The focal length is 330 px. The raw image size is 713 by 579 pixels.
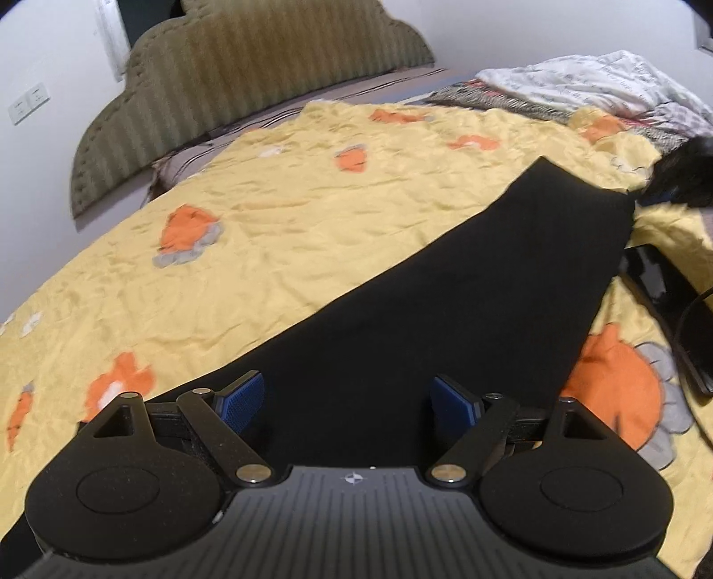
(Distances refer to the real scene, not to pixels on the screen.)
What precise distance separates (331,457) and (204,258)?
27.8cm

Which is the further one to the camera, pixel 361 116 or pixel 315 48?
pixel 315 48

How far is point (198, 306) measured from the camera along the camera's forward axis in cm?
28.6

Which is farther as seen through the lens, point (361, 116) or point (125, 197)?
point (125, 197)

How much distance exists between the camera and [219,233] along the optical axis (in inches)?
14.89

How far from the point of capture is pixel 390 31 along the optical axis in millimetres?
1439

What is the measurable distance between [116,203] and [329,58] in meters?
1.175

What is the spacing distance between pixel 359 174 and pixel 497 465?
0.410 metres

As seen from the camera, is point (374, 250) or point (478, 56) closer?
point (374, 250)

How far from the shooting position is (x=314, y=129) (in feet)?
2.234

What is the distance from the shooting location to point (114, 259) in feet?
1.386

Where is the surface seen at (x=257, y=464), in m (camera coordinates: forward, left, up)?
(0.064, 0.021, -0.036)

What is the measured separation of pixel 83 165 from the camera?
2.808 feet

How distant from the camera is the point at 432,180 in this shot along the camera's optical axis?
36.7cm

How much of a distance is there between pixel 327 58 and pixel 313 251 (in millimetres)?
1503

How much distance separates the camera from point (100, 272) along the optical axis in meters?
0.408

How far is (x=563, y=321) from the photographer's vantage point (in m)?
0.189

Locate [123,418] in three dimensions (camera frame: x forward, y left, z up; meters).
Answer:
(0.079, 0.070, -0.037)

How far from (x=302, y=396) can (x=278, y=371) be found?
2.5 cm

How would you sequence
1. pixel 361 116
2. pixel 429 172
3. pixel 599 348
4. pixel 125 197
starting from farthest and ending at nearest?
1. pixel 125 197
2. pixel 361 116
3. pixel 429 172
4. pixel 599 348

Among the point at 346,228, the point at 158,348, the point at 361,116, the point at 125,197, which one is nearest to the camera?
the point at 158,348

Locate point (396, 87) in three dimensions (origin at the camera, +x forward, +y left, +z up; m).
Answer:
(1.138, -0.173, 0.850)

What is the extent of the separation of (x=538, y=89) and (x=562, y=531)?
40.37 inches
